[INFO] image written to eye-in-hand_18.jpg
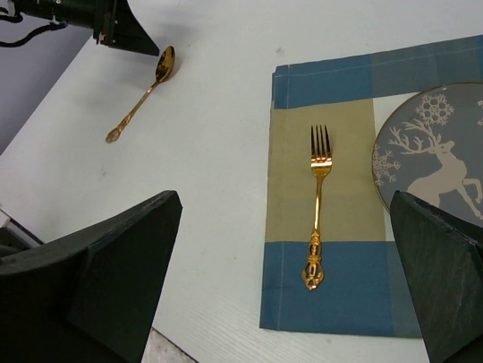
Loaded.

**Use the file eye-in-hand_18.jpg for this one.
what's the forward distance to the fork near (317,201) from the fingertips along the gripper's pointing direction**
0.155m

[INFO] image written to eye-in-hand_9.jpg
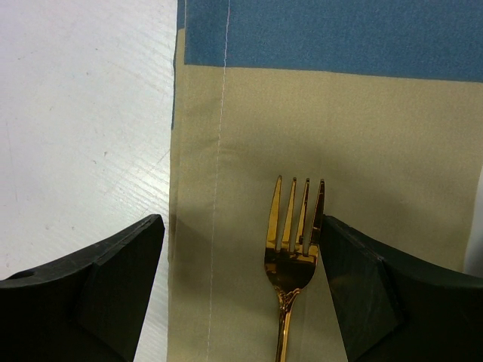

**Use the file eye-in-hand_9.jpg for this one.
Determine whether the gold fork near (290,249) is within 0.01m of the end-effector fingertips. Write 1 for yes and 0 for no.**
0

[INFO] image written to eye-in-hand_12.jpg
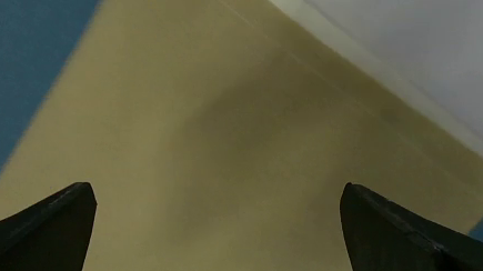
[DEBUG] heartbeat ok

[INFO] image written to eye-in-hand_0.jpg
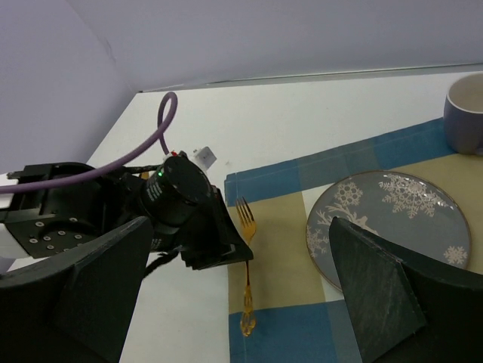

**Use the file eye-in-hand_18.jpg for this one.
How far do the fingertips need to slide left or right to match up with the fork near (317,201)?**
0.042m right

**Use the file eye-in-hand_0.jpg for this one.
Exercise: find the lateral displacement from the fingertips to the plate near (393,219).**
0.227m right

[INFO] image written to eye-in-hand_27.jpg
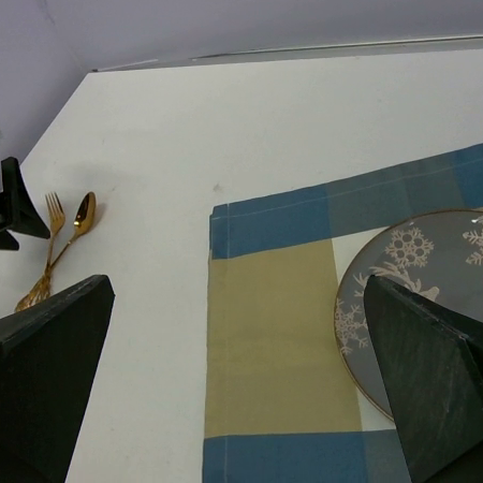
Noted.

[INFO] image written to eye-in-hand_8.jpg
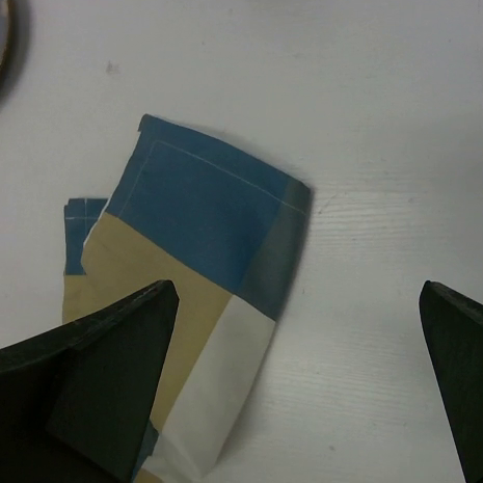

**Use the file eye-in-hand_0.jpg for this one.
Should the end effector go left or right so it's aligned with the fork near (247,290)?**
Right

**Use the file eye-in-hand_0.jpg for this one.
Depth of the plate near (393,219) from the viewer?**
0.438m

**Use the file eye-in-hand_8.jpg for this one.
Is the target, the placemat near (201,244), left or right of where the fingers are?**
Left

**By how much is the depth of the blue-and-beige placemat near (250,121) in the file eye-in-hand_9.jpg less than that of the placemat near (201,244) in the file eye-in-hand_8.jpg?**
0.195m

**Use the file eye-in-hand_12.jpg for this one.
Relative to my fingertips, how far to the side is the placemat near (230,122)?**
0.007m right

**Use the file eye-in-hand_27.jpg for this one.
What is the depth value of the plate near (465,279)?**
0.378m

